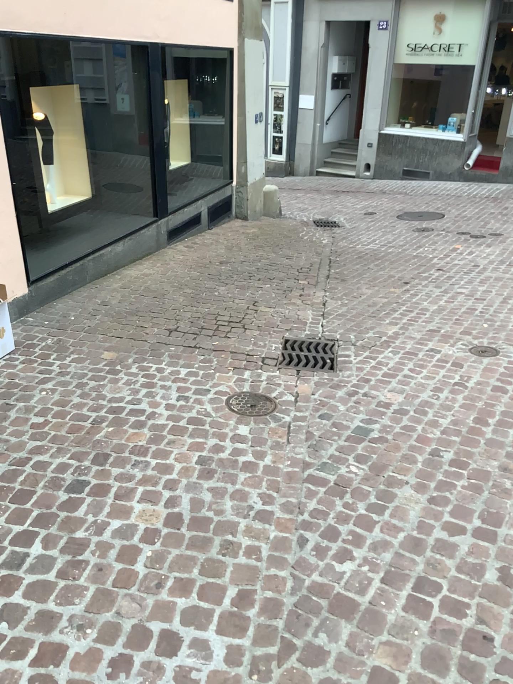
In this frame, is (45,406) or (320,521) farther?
(45,406)

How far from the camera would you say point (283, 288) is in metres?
4.90

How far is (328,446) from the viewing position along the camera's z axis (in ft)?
9.02

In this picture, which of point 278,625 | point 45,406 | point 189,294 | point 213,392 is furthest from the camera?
point 189,294

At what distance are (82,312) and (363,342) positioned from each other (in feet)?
6.79

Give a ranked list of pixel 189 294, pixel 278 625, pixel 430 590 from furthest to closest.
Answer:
1. pixel 189 294
2. pixel 430 590
3. pixel 278 625

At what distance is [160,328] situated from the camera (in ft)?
13.2

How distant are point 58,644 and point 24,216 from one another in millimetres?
3169

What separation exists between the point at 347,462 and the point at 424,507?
1.39 feet

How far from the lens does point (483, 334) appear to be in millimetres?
4008

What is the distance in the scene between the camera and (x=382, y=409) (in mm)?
3066

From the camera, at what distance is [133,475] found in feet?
8.17

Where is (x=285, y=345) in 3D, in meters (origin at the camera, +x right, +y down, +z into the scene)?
(0.21, 0.07, 3.89)

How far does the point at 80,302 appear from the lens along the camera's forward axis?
14.5 feet

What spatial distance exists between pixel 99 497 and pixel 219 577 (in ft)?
2.17

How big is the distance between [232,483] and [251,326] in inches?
72.1

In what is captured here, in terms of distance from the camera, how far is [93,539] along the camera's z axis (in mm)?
2129

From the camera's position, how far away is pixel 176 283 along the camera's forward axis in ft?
15.9

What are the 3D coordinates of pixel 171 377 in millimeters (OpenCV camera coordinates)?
(-504, 252, 3379)

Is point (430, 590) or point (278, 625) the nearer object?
point (278, 625)

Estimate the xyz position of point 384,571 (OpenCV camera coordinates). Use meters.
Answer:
(0.46, 0.84, 2.01)

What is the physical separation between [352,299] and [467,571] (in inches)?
118

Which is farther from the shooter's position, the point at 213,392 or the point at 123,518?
the point at 213,392
